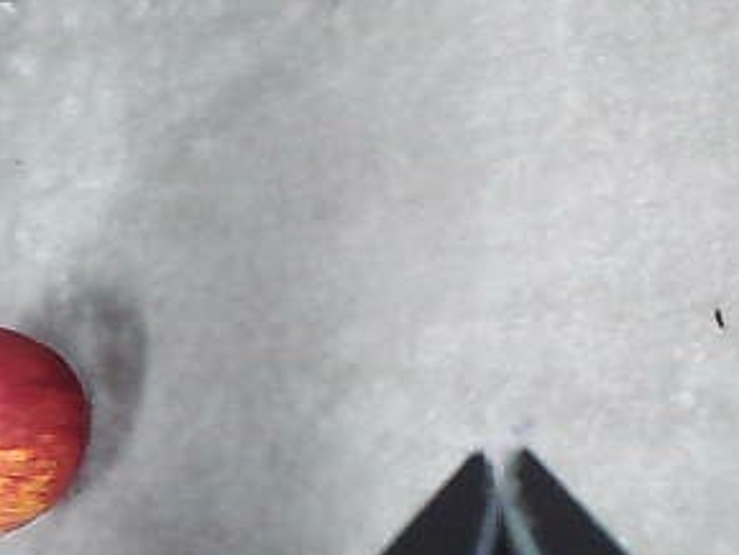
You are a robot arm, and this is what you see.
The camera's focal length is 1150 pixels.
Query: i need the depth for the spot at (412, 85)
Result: 387 mm.
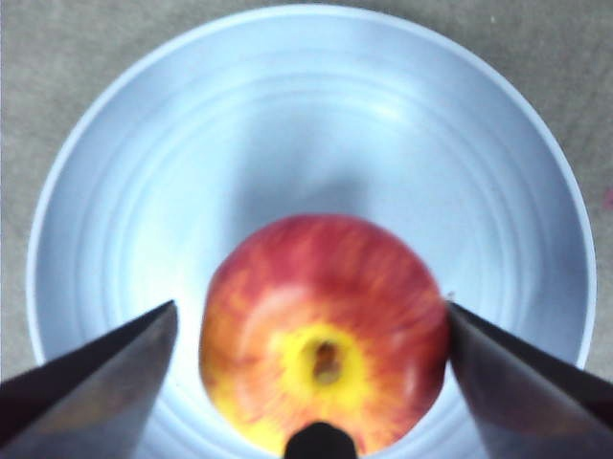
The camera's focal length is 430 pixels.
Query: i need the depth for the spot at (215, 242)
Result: 177 mm.
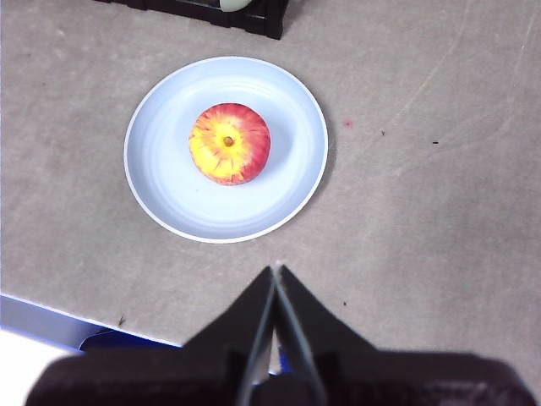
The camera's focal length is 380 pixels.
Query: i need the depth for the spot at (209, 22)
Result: 446 mm.
